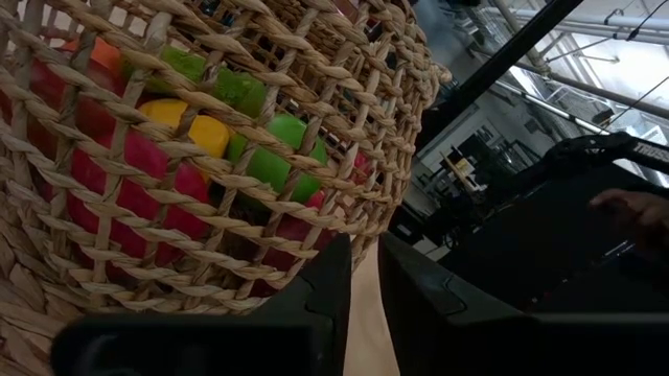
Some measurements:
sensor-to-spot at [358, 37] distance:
12.3 cm
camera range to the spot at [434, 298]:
6.5 cm
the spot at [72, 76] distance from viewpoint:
9.8 cm
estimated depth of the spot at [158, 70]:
9.7 cm
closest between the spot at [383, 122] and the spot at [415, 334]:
the spot at [415, 334]
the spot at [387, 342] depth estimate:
41.3 cm
